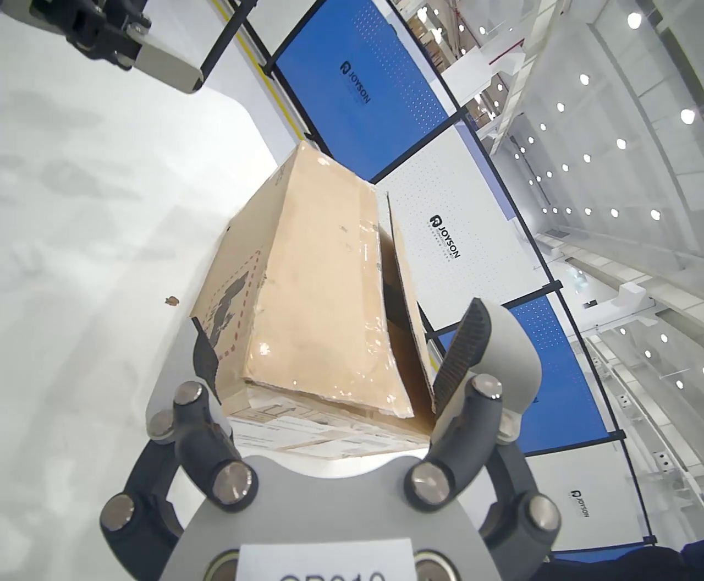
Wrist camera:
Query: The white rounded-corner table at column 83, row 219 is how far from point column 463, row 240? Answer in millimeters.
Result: ~2413 mm
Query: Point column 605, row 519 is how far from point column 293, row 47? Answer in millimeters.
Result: ~5523 mm
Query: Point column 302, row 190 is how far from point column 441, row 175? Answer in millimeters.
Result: ~2248 mm
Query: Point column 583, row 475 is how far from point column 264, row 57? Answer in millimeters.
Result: ~5072 mm
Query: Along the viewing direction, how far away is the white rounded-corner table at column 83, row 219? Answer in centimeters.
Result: Around 25.1 cm.
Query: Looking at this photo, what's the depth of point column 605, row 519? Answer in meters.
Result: Depth: 2.395 m.
